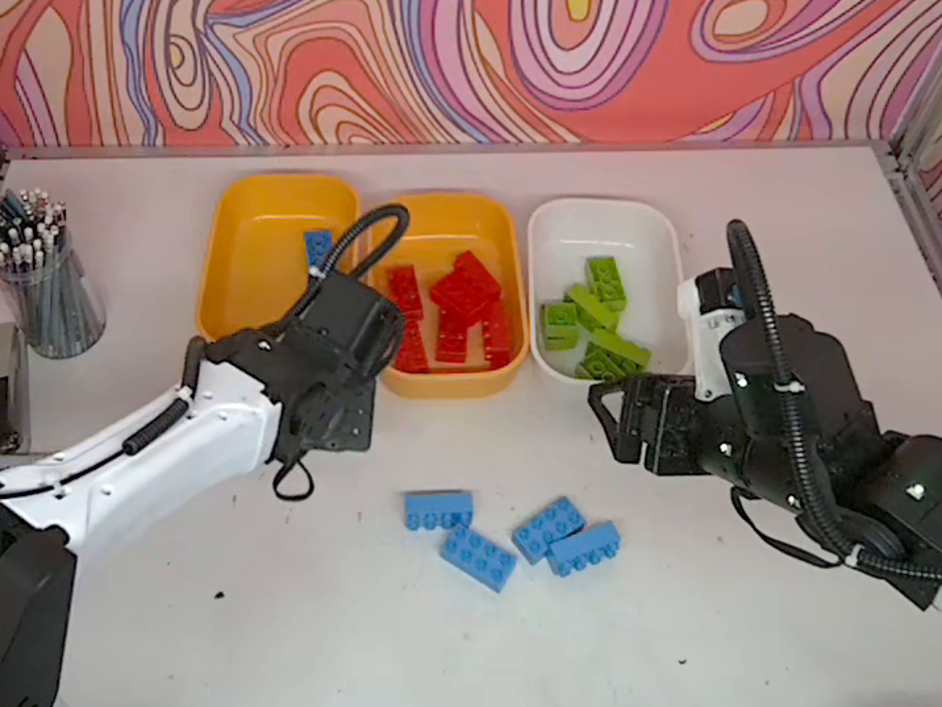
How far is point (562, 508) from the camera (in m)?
0.912
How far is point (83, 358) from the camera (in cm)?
104.5
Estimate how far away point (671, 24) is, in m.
1.158
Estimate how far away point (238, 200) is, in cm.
112.3
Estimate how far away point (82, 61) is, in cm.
118.2
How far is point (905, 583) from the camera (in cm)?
53.5
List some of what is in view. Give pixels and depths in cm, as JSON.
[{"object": "red lego brick", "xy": [500, 336], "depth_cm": 104.1}, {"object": "cup of pencils", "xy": [23, 238], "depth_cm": 91.5}]
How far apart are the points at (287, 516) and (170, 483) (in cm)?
40.3
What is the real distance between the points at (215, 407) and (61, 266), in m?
0.443
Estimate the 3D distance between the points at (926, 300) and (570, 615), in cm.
57.5
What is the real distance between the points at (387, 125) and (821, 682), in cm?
78.9
